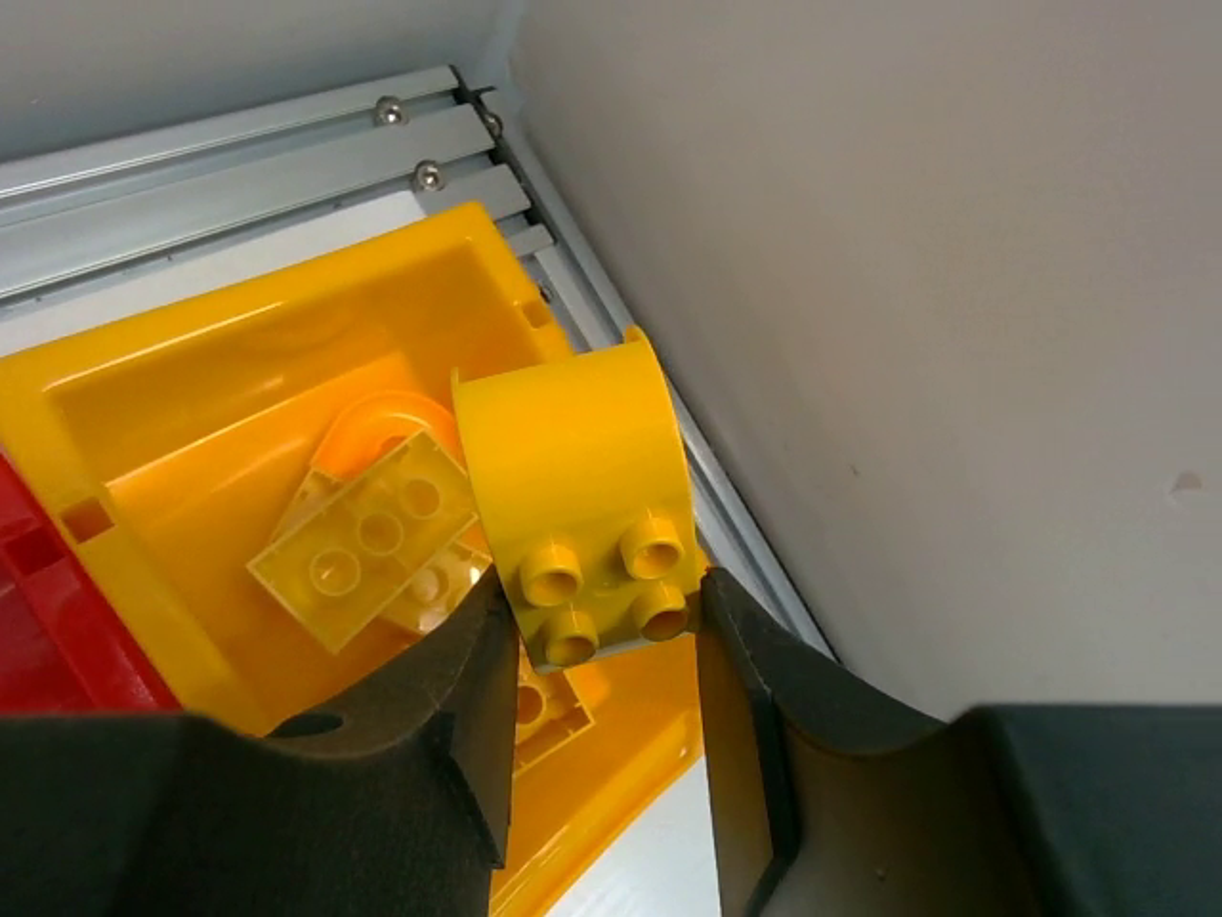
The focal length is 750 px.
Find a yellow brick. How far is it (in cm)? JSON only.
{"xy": [575, 478], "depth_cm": 11.5}
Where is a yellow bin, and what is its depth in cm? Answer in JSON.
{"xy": [172, 383], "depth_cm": 17.0}
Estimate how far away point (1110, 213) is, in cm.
20.1
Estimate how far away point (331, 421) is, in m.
0.239
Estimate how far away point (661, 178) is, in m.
0.315
